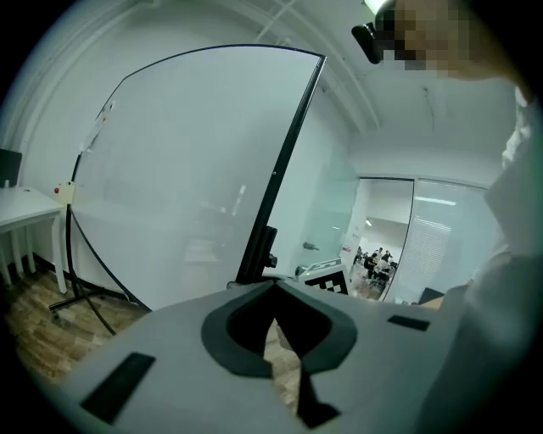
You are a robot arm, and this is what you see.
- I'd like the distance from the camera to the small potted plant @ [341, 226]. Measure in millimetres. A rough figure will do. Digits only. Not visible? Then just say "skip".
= skip
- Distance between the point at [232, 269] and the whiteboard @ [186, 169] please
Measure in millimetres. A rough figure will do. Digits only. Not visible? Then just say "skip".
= 211
